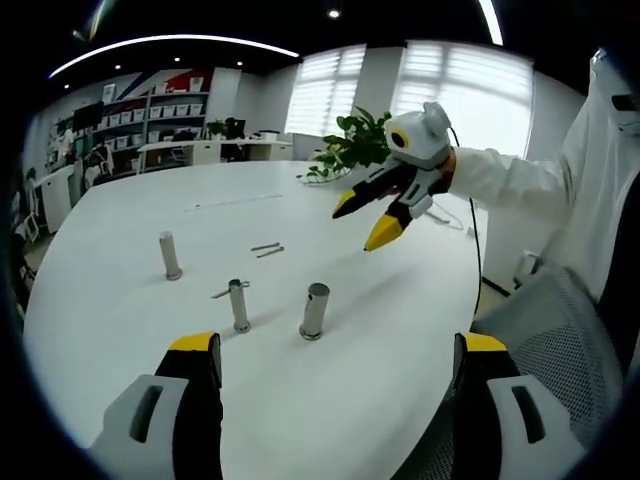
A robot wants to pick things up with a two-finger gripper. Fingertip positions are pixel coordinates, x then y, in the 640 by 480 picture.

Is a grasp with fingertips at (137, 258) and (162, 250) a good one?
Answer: No

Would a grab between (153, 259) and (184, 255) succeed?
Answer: Yes

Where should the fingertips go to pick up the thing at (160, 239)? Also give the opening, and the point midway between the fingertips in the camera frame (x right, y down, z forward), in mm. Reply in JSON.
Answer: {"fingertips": [[155, 259], [183, 251]], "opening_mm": 42, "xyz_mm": [-217, 15, 217]}

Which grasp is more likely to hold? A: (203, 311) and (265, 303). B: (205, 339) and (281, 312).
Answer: A

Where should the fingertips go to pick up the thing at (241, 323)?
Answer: [[198, 319], [269, 296]]

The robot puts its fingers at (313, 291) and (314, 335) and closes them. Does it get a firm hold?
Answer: Yes

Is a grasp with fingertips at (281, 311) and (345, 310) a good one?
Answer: Yes

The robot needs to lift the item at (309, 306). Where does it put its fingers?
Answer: [[295, 307], [335, 316]]

